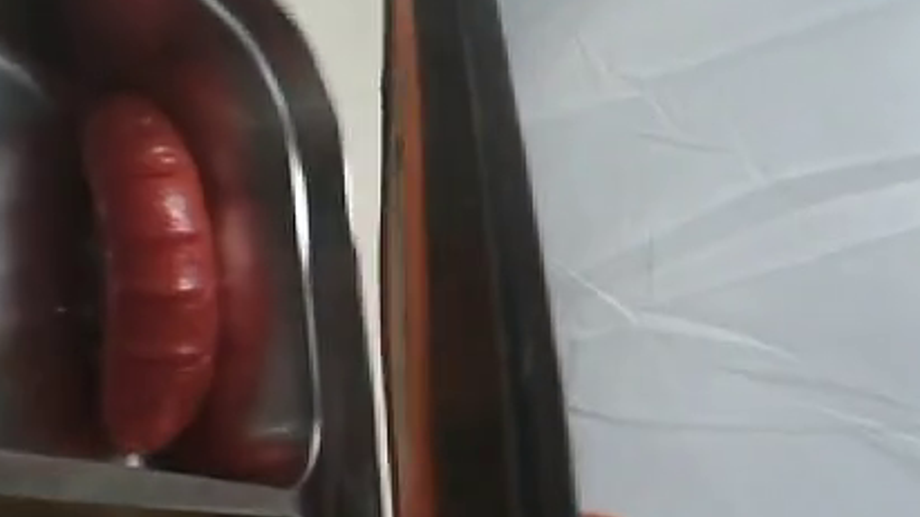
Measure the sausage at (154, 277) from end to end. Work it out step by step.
True size ≈ 8.9 cm
Edge pixels: (142, 99), (166, 443)
Size in pixels = √((166 - 142)² + (443 - 99)²) = 345 px
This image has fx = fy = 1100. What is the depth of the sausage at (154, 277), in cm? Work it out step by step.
Depth = focal length · true size / size in pixels = 1100 · 8.9 / 345 = 28.4 cm
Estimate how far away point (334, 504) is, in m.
0.279
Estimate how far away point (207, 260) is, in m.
0.285
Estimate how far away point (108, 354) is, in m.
0.271
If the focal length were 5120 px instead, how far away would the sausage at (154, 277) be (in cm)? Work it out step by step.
Depth = focal length · true size / size in pixels = 5120 · 8.9 / 345 = 132.1 cm
